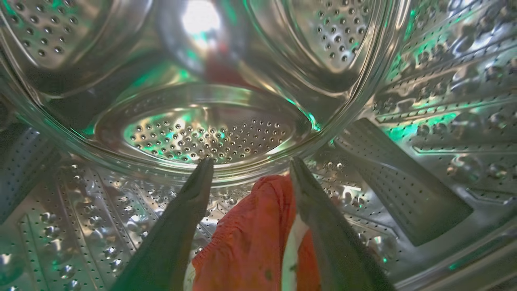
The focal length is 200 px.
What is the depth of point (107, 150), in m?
0.286
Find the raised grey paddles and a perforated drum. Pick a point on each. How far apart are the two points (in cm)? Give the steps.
Raised grey paddles: pixel (404, 190), depth ≈ 18.8 cm
Perforated drum: pixel (210, 137), depth ≈ 33.8 cm
Offset across the image ≈ 22.7 cm
Depth offset = 33.8 - 18.8 = 15.0 cm
Total distance = sqrt(offset across the image^2 + depth offset^2) = sqrt(22.7^2 + 15.0^2) = 27.2 cm
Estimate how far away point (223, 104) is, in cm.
30.9
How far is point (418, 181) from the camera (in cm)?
17.9
